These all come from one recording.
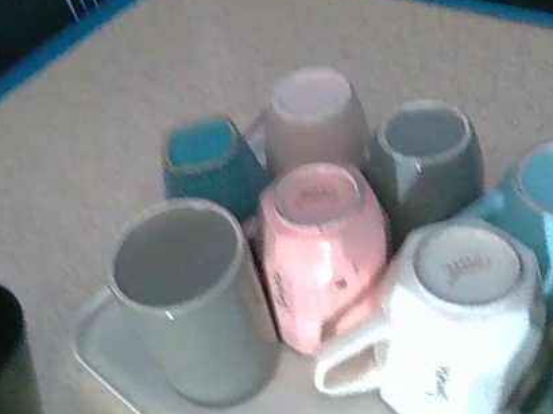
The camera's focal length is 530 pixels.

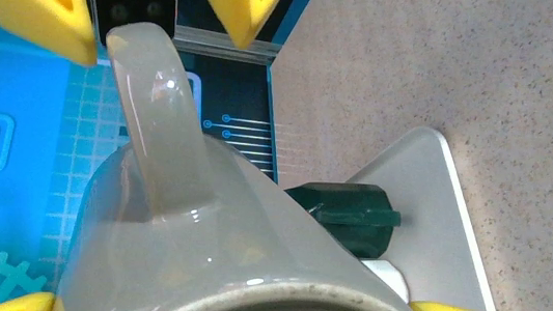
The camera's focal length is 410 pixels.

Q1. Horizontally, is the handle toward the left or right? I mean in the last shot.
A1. Left

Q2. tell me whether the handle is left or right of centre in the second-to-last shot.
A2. Right

